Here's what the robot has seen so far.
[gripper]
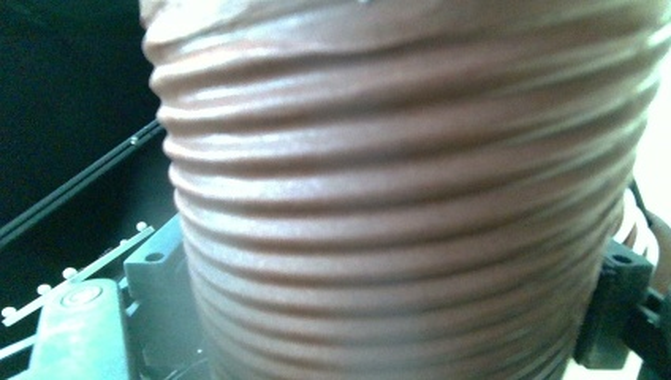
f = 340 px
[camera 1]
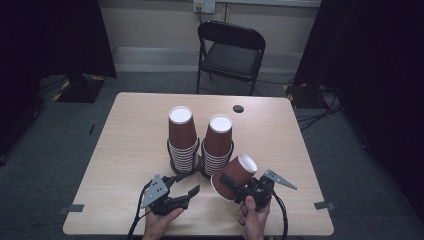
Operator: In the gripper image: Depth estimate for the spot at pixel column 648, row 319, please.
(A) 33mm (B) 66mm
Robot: B
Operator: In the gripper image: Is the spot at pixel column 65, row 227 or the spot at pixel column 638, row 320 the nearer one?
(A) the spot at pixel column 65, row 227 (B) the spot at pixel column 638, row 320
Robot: B
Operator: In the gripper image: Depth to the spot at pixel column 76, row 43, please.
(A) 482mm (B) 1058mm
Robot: B
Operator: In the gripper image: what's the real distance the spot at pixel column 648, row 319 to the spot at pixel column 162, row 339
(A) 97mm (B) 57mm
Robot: A
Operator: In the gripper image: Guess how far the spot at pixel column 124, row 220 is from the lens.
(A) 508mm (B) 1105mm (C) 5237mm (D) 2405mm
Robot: B
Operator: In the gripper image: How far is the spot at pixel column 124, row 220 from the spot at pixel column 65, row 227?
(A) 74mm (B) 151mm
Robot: B
